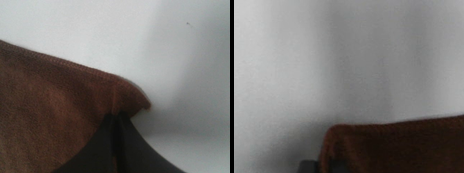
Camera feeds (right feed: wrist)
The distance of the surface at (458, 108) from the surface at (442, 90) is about 0.01 m.
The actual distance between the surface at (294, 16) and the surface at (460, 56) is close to 0.08 m.
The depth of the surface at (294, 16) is 0.16 m.
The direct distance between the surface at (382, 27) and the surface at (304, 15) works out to 0.04 m.
